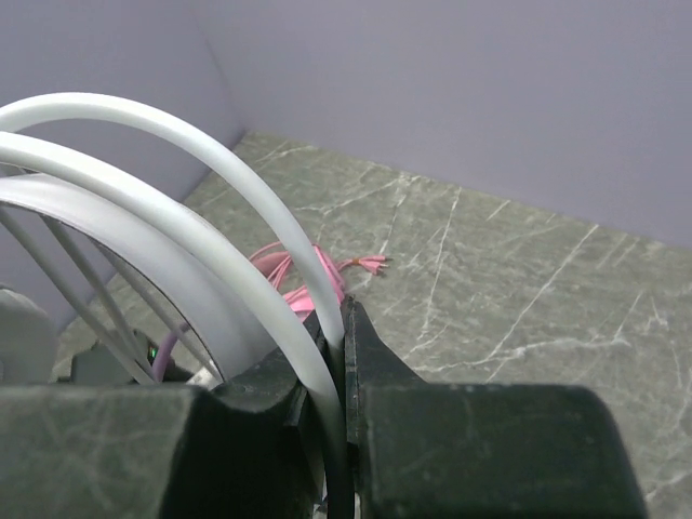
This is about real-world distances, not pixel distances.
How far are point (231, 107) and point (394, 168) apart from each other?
0.418 m

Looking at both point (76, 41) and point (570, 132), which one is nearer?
point (570, 132)

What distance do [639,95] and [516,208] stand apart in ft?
0.881

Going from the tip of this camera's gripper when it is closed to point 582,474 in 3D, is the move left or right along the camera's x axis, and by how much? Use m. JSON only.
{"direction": "right", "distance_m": 0.021}

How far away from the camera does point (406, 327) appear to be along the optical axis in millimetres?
669

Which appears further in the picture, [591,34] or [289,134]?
[289,134]

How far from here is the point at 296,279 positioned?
0.753 metres

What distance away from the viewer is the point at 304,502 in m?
0.078

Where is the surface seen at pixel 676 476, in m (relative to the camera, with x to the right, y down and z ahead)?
(0.383, 0.260, 0.501)

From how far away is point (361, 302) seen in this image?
2.390 ft

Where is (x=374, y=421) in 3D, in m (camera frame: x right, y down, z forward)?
(0.002, 0.012, 0.032)

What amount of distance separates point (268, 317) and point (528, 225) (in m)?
0.732

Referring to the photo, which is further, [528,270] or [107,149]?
[107,149]

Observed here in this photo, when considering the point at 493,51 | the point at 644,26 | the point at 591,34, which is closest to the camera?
the point at 644,26

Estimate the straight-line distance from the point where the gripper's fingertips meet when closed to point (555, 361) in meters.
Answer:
0.551

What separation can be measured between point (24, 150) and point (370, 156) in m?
0.840

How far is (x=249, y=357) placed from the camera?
109mm

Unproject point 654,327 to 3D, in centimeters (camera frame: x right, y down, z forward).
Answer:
(43.0, 10.0, 60.2)

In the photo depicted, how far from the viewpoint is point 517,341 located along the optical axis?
625 millimetres

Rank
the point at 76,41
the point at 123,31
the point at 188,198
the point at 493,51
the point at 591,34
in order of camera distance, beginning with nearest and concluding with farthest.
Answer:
the point at 591,34
the point at 493,51
the point at 76,41
the point at 123,31
the point at 188,198

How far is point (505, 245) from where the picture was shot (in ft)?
2.362

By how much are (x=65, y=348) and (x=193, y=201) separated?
1.216 feet

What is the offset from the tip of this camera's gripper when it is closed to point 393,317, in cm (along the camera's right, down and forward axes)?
(6.8, 7.8, 53.4)

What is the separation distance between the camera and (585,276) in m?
0.665

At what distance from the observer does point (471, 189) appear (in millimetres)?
802

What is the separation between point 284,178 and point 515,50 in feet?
1.687

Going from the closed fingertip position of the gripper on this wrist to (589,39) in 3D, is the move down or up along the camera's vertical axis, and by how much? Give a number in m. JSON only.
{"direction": "up", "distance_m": 0.281}
